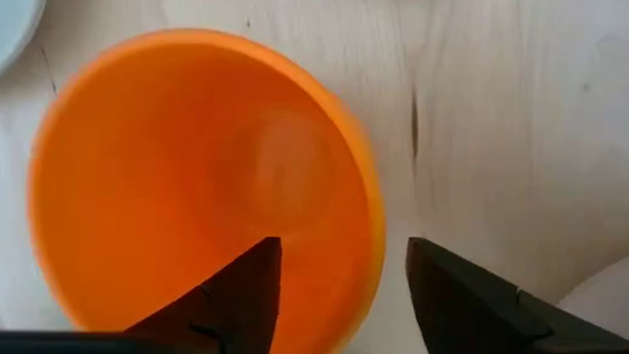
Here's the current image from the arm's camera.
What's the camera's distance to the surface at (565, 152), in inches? Maybe 6.0 in.
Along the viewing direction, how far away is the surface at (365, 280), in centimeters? The depth is 8.4 cm.
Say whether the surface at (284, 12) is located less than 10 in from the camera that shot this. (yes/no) yes
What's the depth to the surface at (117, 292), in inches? 4.2 in, roughly.
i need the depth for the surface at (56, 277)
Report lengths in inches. It's roughly 3.7 in from the lens.
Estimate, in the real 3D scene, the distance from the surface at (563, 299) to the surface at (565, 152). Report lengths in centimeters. approx 5.5 cm
